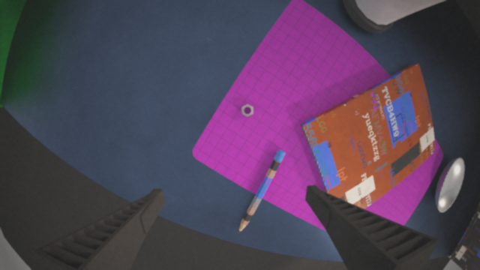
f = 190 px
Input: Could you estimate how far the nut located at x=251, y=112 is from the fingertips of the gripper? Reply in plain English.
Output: From the fingertips, the distance to the nut located at x=251, y=112 comes to 11.8 cm.
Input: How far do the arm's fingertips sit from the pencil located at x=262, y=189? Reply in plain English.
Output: From the end effector fingertips to the pencil located at x=262, y=189 it is 11.4 cm.
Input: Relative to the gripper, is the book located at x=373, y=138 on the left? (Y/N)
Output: N.
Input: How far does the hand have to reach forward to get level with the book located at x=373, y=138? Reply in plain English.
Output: Looking down the gripper's axis, the fingertips are behind the book located at x=373, y=138 by 9.1 cm.
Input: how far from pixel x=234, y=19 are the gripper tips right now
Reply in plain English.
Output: Pixel x=234, y=19 is located 20.2 cm from the end effector's fingertips.
